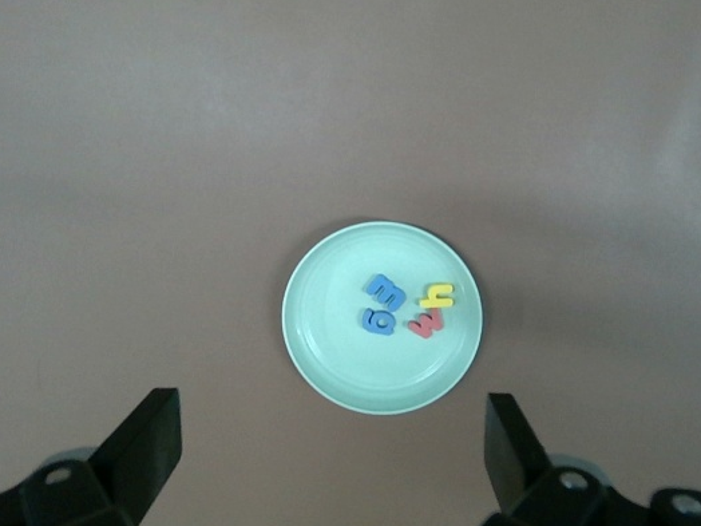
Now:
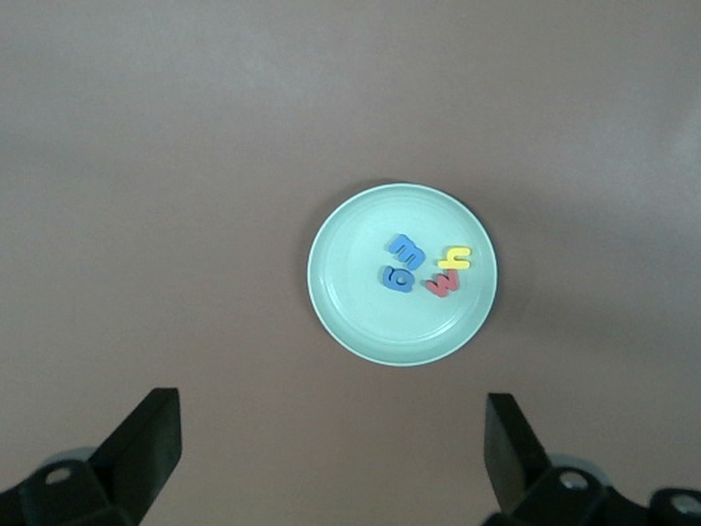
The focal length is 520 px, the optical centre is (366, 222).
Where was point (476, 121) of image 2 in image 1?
[450, 151]
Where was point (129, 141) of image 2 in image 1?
[88, 193]
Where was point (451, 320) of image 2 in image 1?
[438, 362]
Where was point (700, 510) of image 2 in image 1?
on the gripper
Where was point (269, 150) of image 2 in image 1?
[235, 194]
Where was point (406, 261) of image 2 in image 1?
[385, 302]
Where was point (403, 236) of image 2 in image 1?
[381, 276]
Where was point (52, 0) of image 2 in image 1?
[2, 53]
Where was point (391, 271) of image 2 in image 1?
[371, 313]
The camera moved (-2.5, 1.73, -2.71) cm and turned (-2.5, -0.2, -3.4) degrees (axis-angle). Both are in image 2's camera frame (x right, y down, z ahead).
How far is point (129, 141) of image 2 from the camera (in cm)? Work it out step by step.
Same point in image 1: (88, 193)
Lens distortion: small
Corrected for the turn = (88, 193) rotated by (2.5, 0.2, 3.4) degrees = (92, 154)
Disparity in x = 92 - 129 = -37 px
Pixels from centre = 92 - 366 = -274 px
Depth = (focal length · move right - pixels from centre · move ahead) / disparity = (520 · (-2.5) - (-274) · (-2.71)) / (-37) = (-1300 - 742.54) / (-37) = -2042.54 / (-37) = 55.2 cm
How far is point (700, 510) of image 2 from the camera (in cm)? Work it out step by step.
Same point in image 1: it moves with the camera, so can't triangulate
Depth ≈ 9.3 cm
